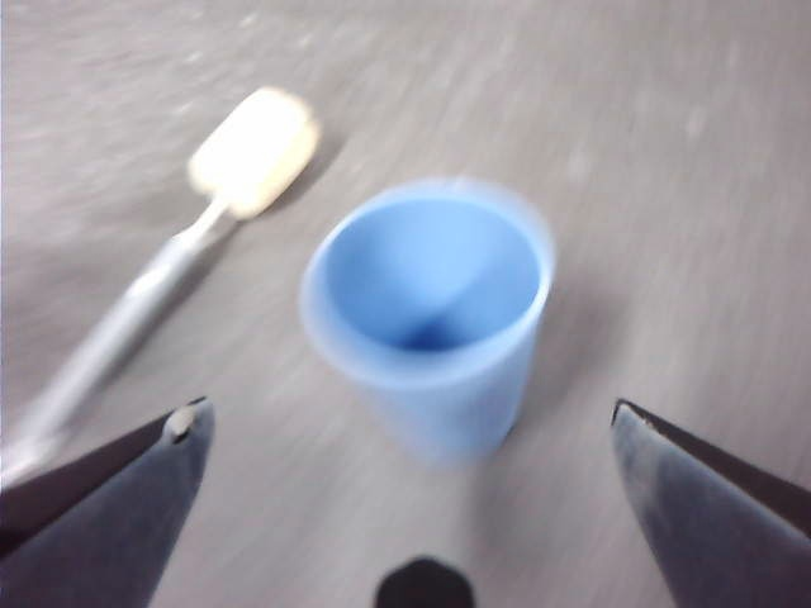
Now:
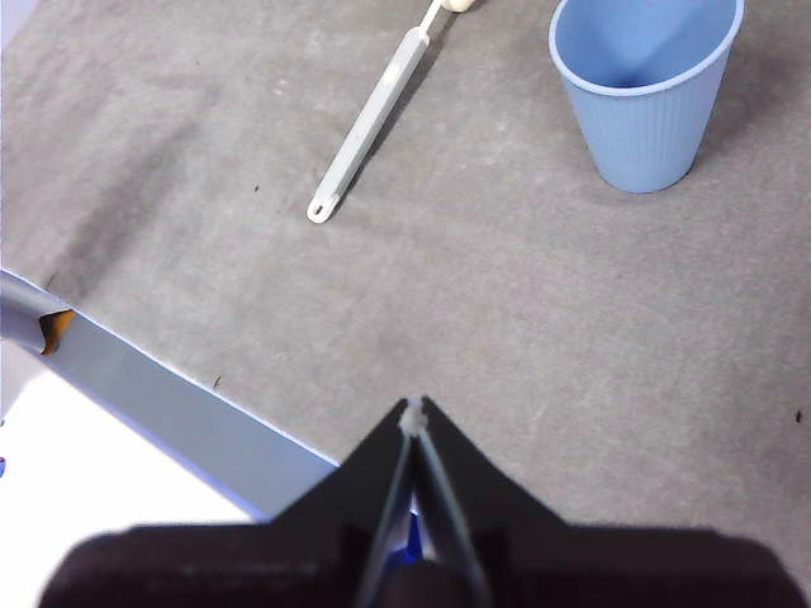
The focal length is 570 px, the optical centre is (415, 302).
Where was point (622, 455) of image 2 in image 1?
out of view
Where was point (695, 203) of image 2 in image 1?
[520, 485]
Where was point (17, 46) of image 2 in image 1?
out of view
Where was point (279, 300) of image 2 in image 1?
out of view
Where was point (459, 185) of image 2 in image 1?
[217, 440]
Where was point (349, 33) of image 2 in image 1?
[110, 226]
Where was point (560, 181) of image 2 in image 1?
[352, 442]
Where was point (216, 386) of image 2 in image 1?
out of view
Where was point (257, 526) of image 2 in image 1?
on the gripper
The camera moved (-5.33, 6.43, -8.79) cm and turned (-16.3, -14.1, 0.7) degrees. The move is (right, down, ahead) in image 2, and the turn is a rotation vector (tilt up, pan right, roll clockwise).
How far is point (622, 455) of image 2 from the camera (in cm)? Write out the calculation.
Match in image 1: out of view, so can't triangulate
Depth by eye ≈ 29.3 cm
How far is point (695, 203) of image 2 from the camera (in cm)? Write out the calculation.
Match in image 1: (520, 485)
Lens distortion: small
Without the rotation = (520, 485) rotated by (16.3, 14.1, -0.7) degrees = (668, 321)
Shift in y = 321 - 203 = 118 px
Pixels from centre = 321 - 302 = 19 px
Depth = (focal length × move down - pixels from centre × move ahead) / shift = (570 × 6.43 - 19 × (-8.79)) / 118 = (3665.1 - (-167.01)) / 118 = 3832.11 / 118 = 32.5 cm
